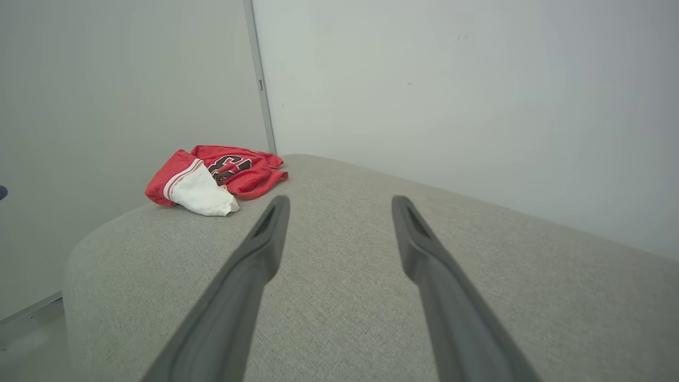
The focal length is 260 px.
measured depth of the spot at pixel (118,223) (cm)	43
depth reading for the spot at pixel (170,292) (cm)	28
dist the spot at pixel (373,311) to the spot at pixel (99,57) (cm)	86
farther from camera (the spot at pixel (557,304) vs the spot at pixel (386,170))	spot at pixel (386,170)
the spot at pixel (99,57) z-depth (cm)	62
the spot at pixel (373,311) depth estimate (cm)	24
